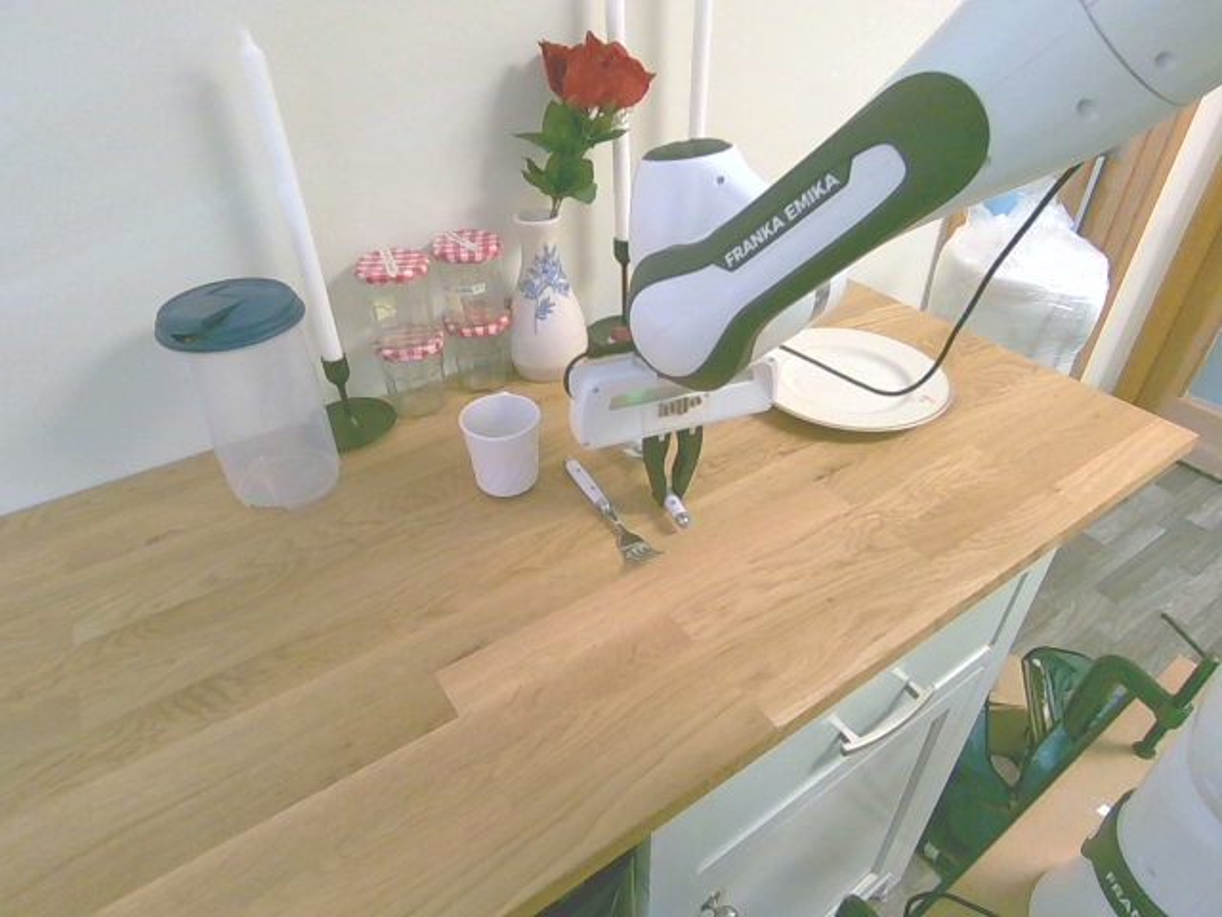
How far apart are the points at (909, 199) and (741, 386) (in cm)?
33.1
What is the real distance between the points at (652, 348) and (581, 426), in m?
0.179
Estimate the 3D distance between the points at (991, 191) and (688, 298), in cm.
17.3
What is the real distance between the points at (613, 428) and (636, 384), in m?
0.047
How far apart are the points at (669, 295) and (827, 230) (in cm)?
11.0
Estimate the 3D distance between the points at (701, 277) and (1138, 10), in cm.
23.4
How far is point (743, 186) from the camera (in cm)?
53.9
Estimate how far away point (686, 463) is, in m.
0.740
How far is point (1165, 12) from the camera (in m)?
0.305
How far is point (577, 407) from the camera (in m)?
0.659
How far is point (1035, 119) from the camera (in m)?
0.347
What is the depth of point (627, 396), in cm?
66.3
